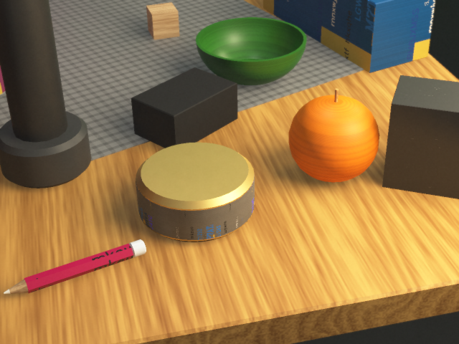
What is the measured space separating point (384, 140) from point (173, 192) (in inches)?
8.33

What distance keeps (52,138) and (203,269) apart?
16.6 centimetres

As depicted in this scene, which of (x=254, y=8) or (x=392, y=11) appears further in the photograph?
(x=254, y=8)

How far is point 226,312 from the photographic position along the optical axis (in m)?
0.473

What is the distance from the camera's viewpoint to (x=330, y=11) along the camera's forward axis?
0.780m

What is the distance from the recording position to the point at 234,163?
0.552 metres

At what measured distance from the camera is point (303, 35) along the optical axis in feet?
2.405

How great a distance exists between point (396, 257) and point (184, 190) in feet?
0.493

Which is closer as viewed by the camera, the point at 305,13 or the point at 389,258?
the point at 389,258

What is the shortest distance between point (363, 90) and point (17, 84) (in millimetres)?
325

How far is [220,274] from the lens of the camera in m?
0.503

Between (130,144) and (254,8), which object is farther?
(254,8)

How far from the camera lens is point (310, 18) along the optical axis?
817 mm

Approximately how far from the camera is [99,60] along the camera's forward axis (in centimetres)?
78.6

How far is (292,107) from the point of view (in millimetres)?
695

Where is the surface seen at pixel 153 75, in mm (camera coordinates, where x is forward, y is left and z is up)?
(754, 75, 95)

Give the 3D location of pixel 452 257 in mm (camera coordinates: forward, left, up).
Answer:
(514, -150, -58)
